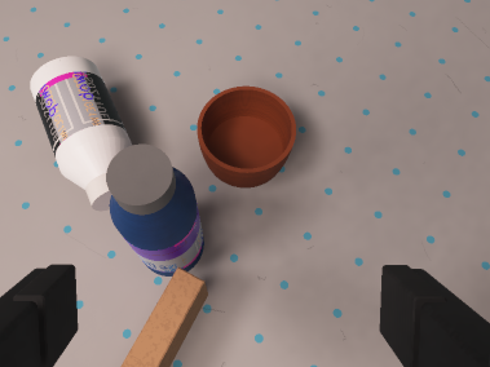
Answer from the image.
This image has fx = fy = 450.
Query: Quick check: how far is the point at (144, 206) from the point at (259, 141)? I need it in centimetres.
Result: 16.2
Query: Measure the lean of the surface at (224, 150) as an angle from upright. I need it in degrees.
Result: 90
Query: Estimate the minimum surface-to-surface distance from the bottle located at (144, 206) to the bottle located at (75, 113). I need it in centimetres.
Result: 1.6
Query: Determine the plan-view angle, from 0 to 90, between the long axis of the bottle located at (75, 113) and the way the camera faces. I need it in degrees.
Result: 32
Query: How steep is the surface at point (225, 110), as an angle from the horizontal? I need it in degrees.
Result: 84
